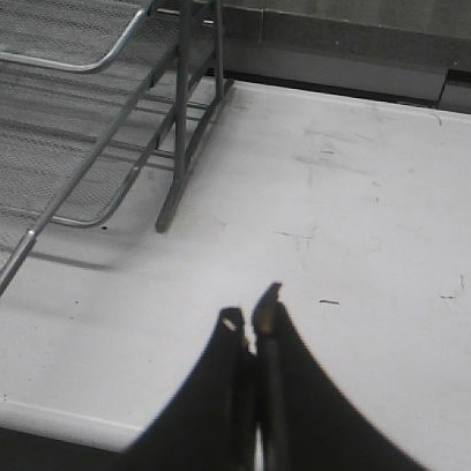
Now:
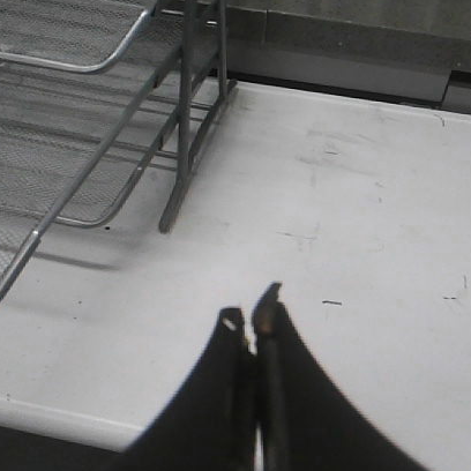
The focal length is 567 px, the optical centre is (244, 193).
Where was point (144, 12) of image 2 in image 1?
[140, 11]
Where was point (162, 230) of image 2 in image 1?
[159, 229]
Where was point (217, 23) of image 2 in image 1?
[214, 22]
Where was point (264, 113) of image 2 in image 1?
[262, 112]
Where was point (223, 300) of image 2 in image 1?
[222, 300]
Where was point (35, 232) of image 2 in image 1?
[31, 232]
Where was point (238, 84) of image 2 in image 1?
[235, 84]
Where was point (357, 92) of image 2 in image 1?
[354, 92]
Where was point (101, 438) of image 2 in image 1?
[97, 438]
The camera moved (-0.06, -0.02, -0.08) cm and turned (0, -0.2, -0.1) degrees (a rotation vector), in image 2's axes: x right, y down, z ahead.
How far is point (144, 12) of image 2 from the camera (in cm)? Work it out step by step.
In image 1: (140, 11)
Lens distortion: small
With the camera's turn undone = (140, 11) rotated by (0, 0.2, 0.1) degrees = (142, 11)
Disparity in x = 142 - 144 = -2 px, too small to triangulate
Depth ≈ 39.2 cm
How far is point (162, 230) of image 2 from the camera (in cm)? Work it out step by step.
In image 1: (159, 229)
Lens distortion: small
With the camera's turn undone = (159, 229) rotated by (0, 0.2, 0.1) degrees = (161, 229)
Disparity in x = 161 - 162 = -1 px, too small to triangulate
Depth ≈ 49.3 cm
